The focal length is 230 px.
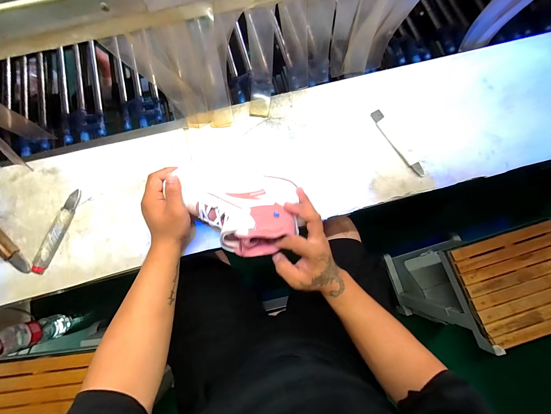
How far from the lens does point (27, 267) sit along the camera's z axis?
442mm

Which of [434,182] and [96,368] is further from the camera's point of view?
[434,182]

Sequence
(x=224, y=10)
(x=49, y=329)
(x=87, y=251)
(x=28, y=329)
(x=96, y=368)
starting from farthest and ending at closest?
(x=49, y=329), (x=28, y=329), (x=87, y=251), (x=224, y=10), (x=96, y=368)

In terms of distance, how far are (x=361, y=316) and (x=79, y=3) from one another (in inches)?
23.06

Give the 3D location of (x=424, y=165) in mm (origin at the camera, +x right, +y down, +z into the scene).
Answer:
(304, -84, 475)

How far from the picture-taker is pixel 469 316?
666 mm

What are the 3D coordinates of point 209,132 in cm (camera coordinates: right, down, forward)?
(-14.1, -16.0, 50.0)

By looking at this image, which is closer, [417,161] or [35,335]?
[417,161]

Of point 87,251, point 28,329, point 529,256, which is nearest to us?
point 87,251

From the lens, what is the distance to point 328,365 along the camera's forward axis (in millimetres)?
414

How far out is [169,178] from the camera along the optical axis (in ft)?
1.201

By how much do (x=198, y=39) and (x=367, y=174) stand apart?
1.259 ft

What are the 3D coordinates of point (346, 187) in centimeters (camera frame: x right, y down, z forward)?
(14.5, -3.9, 47.3)

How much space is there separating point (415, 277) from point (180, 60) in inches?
41.66

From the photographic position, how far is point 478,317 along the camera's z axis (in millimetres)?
641

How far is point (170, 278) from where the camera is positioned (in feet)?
1.256

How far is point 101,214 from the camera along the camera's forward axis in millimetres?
466

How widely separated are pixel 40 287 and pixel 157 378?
305 millimetres

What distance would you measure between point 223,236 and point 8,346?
3.943 feet

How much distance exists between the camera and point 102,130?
56.2cm

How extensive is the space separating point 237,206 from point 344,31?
0.393 meters

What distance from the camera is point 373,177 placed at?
47.3 cm
